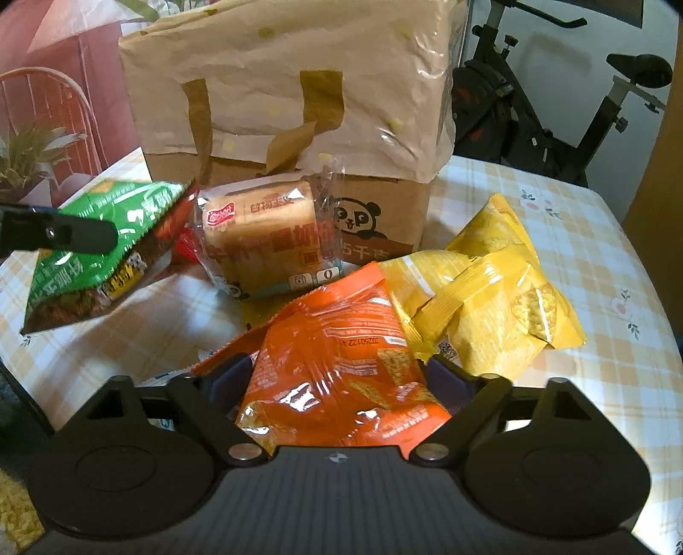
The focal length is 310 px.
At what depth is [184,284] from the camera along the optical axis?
25.9cm

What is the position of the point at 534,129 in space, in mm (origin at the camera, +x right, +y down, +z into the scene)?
(642, -496, 808)

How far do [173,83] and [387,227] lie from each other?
211 millimetres

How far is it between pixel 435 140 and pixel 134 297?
27.5 centimetres

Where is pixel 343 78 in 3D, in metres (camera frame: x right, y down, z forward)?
(0.003, -0.119, 0.160)

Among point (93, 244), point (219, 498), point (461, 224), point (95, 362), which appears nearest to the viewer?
point (219, 498)

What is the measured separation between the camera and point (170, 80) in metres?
0.196

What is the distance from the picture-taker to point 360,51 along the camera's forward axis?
144 millimetres

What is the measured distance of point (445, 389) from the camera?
10.4cm

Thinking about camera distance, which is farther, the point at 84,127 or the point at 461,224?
the point at 84,127

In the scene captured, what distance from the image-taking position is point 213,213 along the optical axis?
0.601 feet

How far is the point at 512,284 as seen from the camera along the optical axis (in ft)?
0.533

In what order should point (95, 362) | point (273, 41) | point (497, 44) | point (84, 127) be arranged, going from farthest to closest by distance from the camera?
point (497, 44) → point (84, 127) → point (95, 362) → point (273, 41)

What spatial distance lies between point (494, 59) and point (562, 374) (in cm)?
124.3

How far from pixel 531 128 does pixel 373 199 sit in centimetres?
97.6

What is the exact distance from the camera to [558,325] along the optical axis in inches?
6.08

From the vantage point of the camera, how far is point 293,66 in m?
0.163

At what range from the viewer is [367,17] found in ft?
0.416

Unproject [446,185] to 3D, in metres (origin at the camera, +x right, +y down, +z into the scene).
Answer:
(0.135, -0.119, 0.366)

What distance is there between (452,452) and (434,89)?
0.172m

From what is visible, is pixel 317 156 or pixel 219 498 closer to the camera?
pixel 219 498

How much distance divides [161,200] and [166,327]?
0.108 meters

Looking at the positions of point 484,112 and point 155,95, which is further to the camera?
point 484,112
